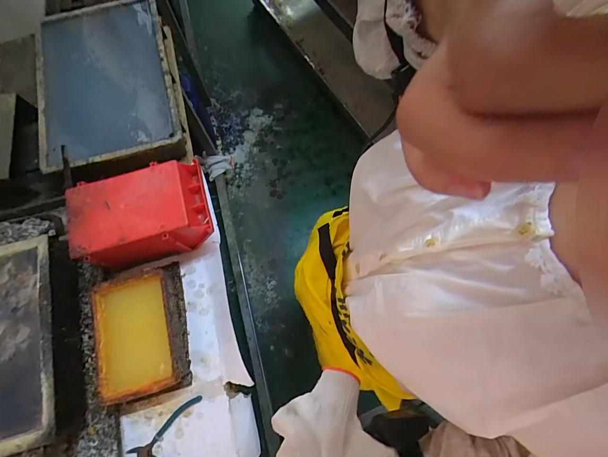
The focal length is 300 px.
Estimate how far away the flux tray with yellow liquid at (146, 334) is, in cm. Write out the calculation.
Edges: (140, 270), (140, 397)
Real span ~ 23.3 cm
Span in pixels = 397 - 270 = 127 px
Distance from the camera = focal length * real span / span in pixels = 300 * 23.3 / 127 = 55.0 cm
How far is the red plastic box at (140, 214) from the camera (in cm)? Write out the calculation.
Edges: (67, 231), (207, 199)
Real span ~ 27.7 cm
Span in pixels = sqrt((207 - 67)**2 + (231 - 199)**2) = 144 px
Distance from the camera = focal length * real span / span in pixels = 300 * 27.7 / 144 = 57.7 cm
